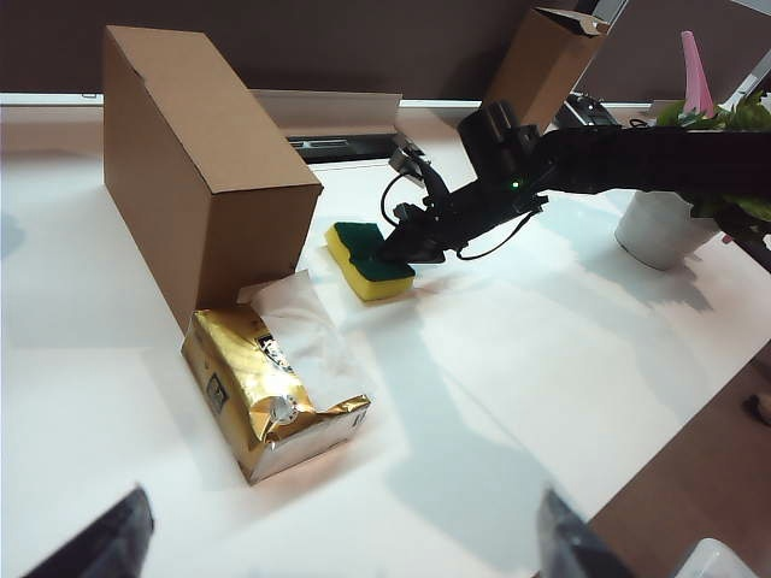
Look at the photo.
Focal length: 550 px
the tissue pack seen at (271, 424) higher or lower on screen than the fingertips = Higher.
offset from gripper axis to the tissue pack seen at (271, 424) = Left by 8.4cm and down by 20.0cm.
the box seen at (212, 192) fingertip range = 32.3cm.
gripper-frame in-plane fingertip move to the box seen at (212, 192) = Left by 11.9cm and down by 4.4cm.
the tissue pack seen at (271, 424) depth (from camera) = 40.0cm.
